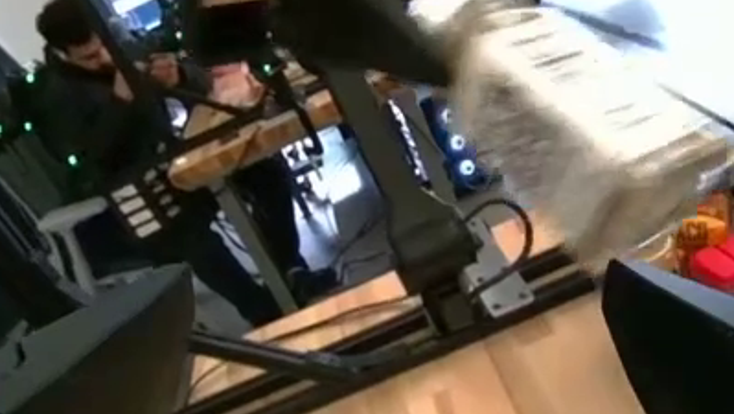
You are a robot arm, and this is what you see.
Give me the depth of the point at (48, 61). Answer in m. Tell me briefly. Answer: Around 1.66 m.
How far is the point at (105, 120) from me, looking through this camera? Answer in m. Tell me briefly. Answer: About 1.71 m.
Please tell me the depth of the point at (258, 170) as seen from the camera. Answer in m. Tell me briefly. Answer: Roughly 1.90 m from the viewpoint.
